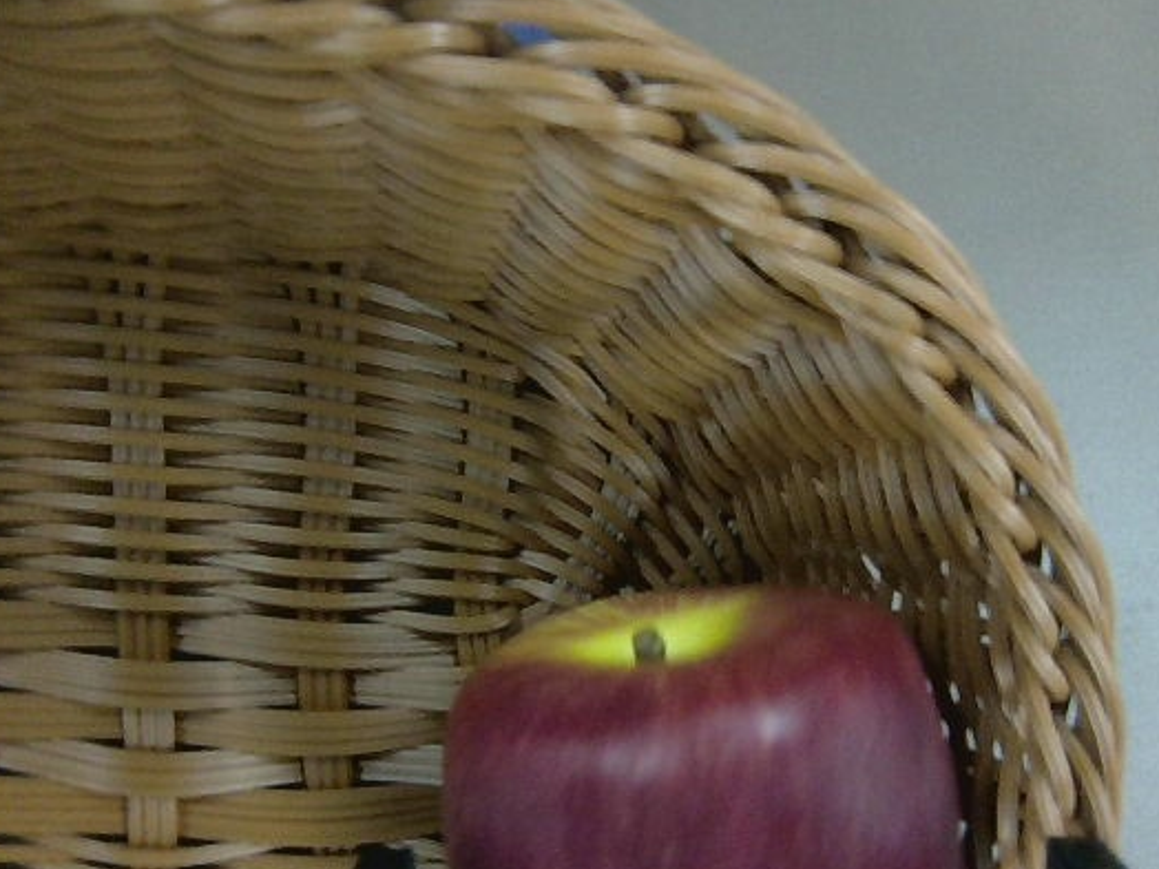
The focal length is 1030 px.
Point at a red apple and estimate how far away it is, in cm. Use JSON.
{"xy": [704, 788], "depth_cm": 13.6}
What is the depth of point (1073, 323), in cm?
21.7
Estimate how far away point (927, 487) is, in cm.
14.7
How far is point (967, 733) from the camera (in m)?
0.16
